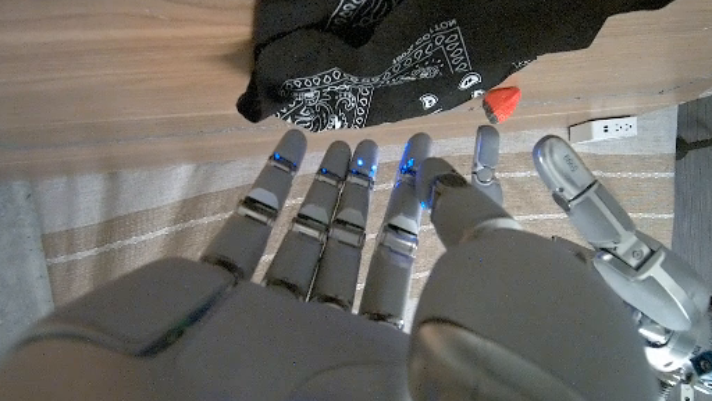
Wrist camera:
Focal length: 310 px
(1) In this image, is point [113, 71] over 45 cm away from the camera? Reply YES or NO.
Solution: NO
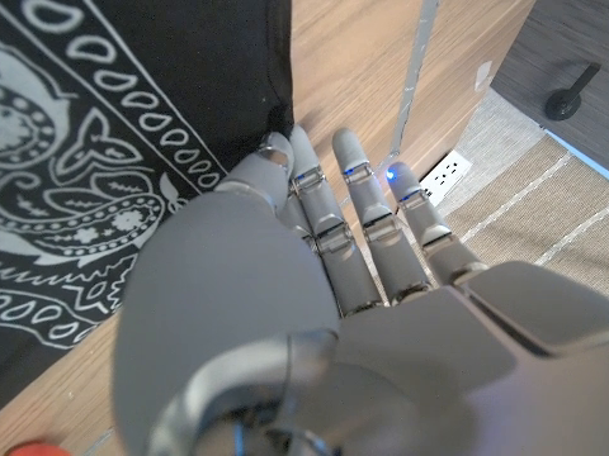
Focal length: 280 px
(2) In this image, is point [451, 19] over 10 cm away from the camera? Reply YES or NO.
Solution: YES
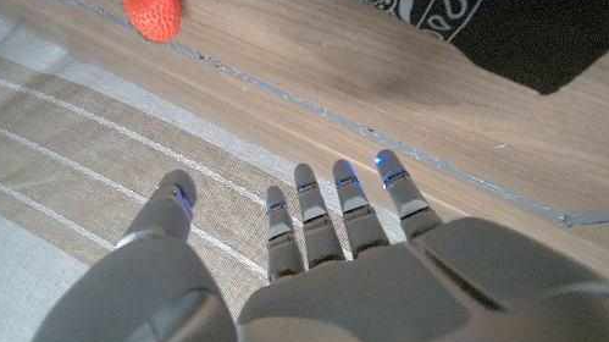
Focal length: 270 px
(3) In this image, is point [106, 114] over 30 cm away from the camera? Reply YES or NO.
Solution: YES
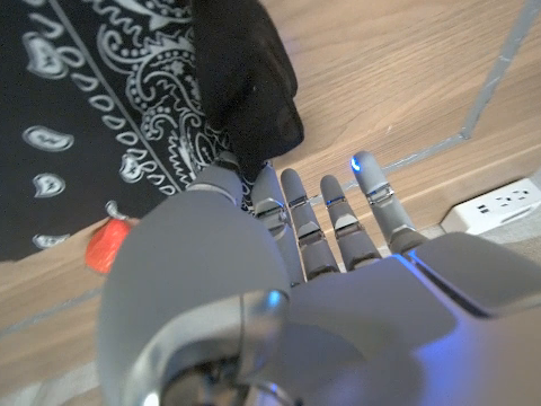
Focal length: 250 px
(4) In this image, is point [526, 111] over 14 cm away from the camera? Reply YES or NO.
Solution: YES
